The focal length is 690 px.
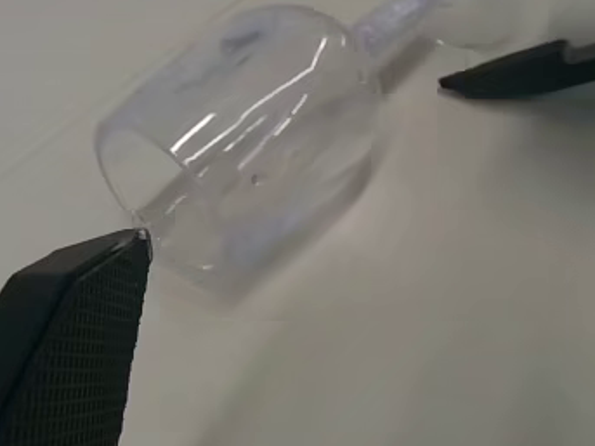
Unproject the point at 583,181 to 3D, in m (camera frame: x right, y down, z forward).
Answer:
(0.097, -0.014, 0.226)

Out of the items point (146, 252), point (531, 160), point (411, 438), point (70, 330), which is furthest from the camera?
point (531, 160)

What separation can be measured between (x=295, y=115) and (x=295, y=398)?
0.087m

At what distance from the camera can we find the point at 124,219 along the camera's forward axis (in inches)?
9.73

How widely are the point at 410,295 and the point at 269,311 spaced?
4.2 centimetres

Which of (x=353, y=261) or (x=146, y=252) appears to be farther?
(x=353, y=261)

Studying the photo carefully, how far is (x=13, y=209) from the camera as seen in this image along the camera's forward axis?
262mm

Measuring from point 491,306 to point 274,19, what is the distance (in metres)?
0.113

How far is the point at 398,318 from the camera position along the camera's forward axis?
0.199 metres

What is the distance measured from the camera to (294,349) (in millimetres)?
197

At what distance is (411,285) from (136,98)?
106 millimetres

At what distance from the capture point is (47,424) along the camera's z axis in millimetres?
69

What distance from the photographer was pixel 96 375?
0.082 m

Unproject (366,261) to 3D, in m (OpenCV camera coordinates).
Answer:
(0.022, 0.012, 0.217)

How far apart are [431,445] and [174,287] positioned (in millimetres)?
95

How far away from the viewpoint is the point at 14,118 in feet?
1.017

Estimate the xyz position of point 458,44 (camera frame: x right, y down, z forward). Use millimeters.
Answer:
(72, -80, 299)

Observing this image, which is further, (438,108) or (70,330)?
(438,108)

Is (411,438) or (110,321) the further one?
(411,438)

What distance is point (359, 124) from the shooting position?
241 millimetres

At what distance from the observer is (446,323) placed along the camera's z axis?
19.4 centimetres

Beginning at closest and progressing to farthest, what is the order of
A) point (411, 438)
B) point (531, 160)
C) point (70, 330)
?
point (70, 330), point (411, 438), point (531, 160)

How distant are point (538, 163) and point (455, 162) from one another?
0.029 metres
